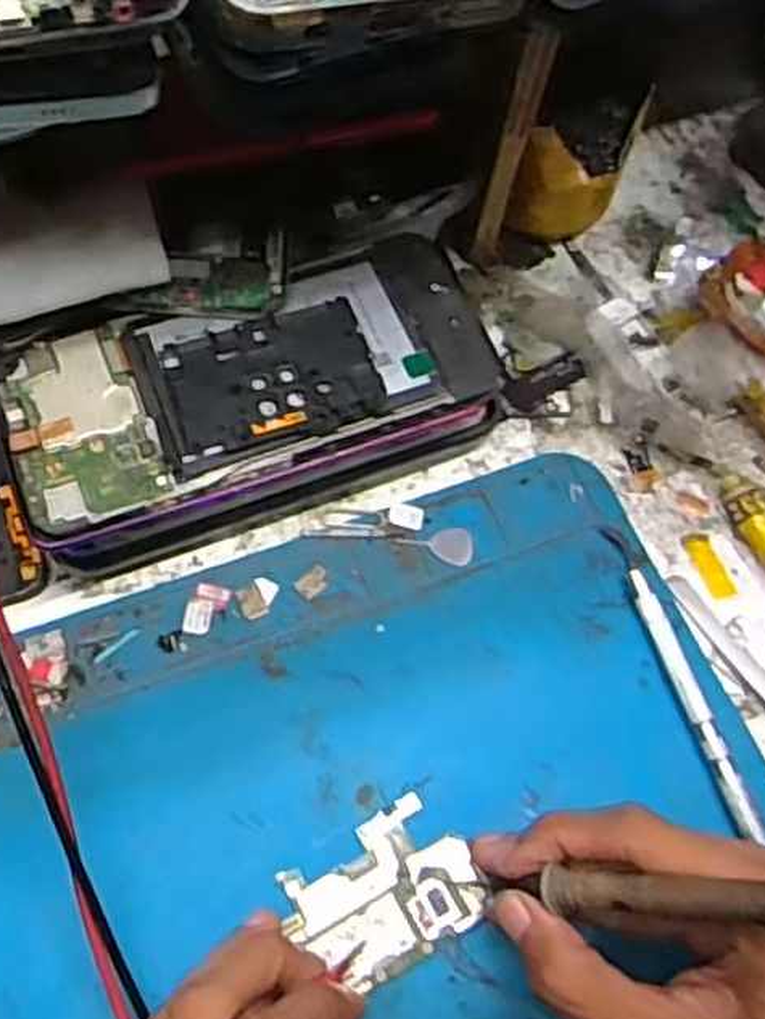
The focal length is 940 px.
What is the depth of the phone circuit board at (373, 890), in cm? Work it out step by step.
Opposite edges: (295, 944), (465, 839)
Real size ~ 6.3 cm
Size in pixels = sqrt((465 - 295)**2 + (944 - 839)**2) = 200 px
Depth = focal length * real size / size in pixels = 940 * 6.3 / 200 = 29.6 cm
